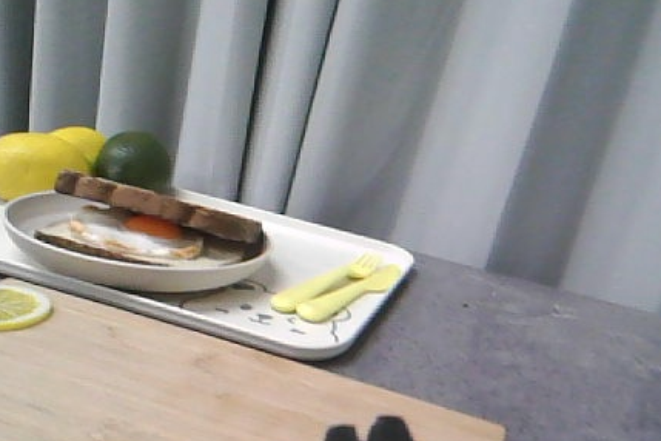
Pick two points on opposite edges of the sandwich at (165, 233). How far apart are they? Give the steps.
Real size ~ 14.2 cm
Edge pixels: (75, 211), (256, 255)
Apparent size = sqrt((256 - 75)**2 + (255 - 211)**2) = 186 px
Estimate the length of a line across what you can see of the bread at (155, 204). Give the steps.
Real size ~ 15.5 cm
Edge pixels: (57, 177), (263, 235)
Apparent size = sqrt((263 - 57)**2 + (235 - 177)**2) = 214 px
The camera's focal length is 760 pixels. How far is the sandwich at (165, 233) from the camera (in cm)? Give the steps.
Depth = focal length * real size / apparent size = 760 * 14.2 / 186 = 58.0 cm
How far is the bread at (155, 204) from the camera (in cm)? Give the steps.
Depth = focal length * real size / apparent size = 760 * 15.5 / 214 = 55.0 cm
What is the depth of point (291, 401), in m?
0.41
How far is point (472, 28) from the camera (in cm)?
74.4
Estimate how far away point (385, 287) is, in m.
0.63
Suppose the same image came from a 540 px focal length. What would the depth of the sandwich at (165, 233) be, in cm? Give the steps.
Depth = focal length * real size / apparent size = 540 * 14.2 / 186 = 41.2 cm
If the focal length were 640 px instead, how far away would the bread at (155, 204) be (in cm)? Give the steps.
Depth = focal length * real size / apparent size = 640 * 15.5 / 214 = 46.4 cm
